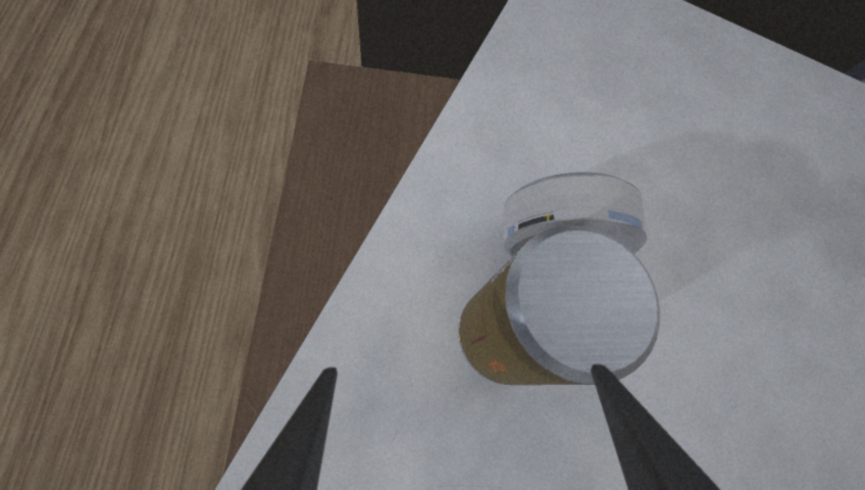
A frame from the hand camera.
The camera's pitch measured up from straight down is 20°.
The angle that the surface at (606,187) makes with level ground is 2°.
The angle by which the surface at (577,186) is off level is 19°.
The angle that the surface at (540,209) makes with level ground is 48°.
